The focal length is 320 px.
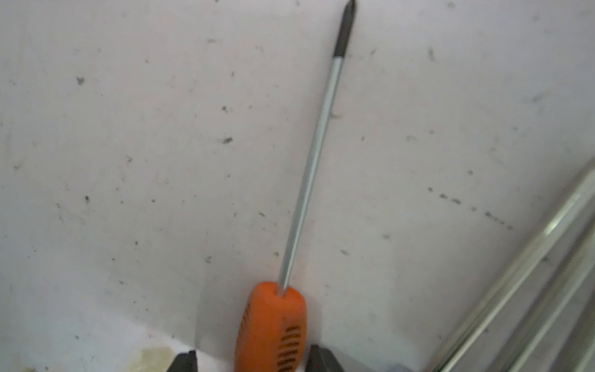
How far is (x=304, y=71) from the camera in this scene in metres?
0.087

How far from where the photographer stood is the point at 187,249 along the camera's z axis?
9.5 cm

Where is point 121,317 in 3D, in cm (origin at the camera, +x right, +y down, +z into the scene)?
(-6.0, 4.2, 10.0)

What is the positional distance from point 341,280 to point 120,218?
7.1cm

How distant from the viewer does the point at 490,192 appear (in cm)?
8.8

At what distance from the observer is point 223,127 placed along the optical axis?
0.089 m

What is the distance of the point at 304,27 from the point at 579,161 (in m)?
0.072

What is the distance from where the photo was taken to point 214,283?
0.096 m

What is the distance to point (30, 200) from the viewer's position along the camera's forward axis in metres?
0.096

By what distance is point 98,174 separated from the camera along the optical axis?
9.3 cm

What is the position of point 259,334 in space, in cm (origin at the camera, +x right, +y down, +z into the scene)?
(-1.1, 3.8, 8.7)

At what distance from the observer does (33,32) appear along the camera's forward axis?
8.9cm

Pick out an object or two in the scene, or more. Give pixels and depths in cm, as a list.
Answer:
- orange screwdriver (266, 353): 8.6 cm

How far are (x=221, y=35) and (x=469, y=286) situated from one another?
0.302ft

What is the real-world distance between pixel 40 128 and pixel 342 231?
0.101 m
